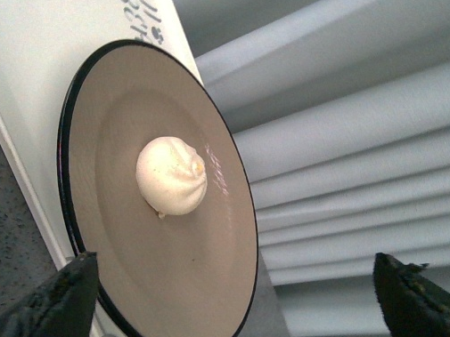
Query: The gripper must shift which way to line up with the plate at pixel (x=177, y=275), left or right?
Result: Left
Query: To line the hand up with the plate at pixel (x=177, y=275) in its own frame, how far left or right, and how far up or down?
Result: Left by 1.0 inches, then down by 4.6 inches
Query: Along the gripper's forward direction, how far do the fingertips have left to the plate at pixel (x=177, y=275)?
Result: 4.5 inches
